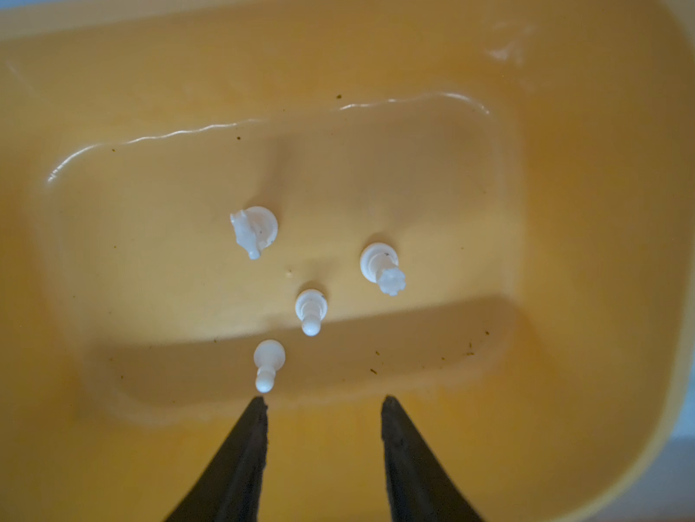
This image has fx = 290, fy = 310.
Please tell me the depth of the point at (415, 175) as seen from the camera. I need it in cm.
The depth is 13.8 cm.
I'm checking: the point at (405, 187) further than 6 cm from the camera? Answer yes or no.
yes
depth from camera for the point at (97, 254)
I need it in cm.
Roughly 13.0 cm.
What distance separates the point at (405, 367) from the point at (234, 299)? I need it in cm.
9.8 cm or so.
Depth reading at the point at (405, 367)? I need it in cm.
The depth is 16.5 cm.
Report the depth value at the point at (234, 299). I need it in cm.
About 14.3 cm.
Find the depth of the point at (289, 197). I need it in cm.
Looks like 13.3 cm.
